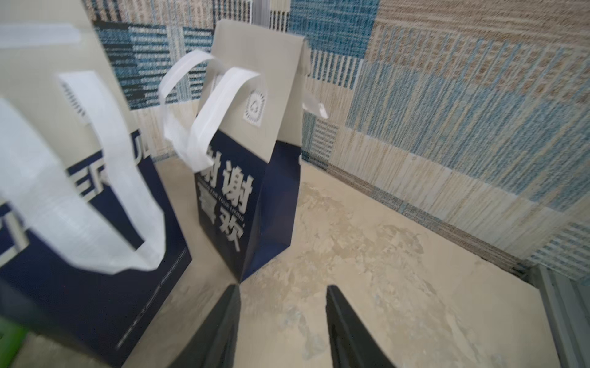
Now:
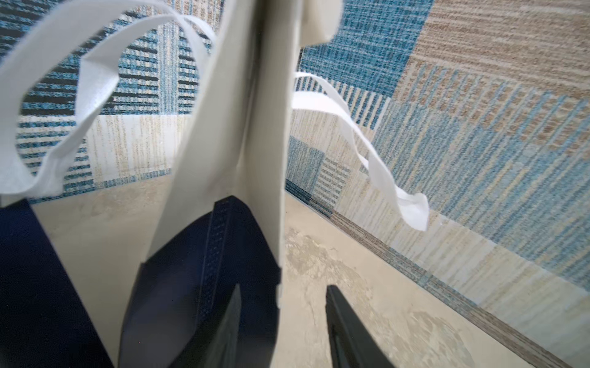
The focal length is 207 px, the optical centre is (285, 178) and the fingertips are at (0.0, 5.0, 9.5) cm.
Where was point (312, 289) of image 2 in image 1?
[306, 214]
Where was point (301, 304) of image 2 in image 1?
[298, 224]
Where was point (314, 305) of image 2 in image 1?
[306, 223]
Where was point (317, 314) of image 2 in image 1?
[308, 228]
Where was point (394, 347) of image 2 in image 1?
[363, 244]
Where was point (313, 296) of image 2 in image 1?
[306, 219]
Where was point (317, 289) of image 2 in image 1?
[309, 214]
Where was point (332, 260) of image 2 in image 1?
[323, 197]
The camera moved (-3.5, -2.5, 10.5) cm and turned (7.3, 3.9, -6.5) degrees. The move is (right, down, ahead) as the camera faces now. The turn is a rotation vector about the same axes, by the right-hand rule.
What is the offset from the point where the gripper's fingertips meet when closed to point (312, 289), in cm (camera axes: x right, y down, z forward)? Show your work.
Same point in image 1: (306, 214)
Lens distortion: small, but non-square pixels can throw off triangulation
Estimated depth: about 28.5 cm
Right of the camera: about 3.8 cm
Down from the camera: about 14.3 cm
Offset = (right, down, depth) - fingertips = (3.8, 14.3, 28.5) - (0.0, 5.0, 9.5) = (3.8, 9.3, 19.0) cm
Between the fingers? no
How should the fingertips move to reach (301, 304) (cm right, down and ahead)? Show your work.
Same point in image 1: (298, 224)
Lens distortion: small
With the camera's turn undone = (298, 224) rotated by (-7.3, -3.9, 6.5) degrees = (277, 253)
Shift in y = 253 - 304 = -51 px
Pixels from centre = 253 - 178 = 75 px
Depth = (focal length * move down - pixels from centre * move ahead) / shift = (207 * (-2.5) - 75 * 10.5) / (-51) = (-517.5 - 787.5) / (-51) = -1305 / (-51) = 25.6 cm
Right of the camera: about 2.0 cm
Down from the camera: about 14.6 cm
Offset = (right, down, depth) - fingertips = (2.0, 14.6, 25.6) - (0.0, 5.0, 9.5) = (2.0, 9.6, 16.1) cm
Between the fingers? no
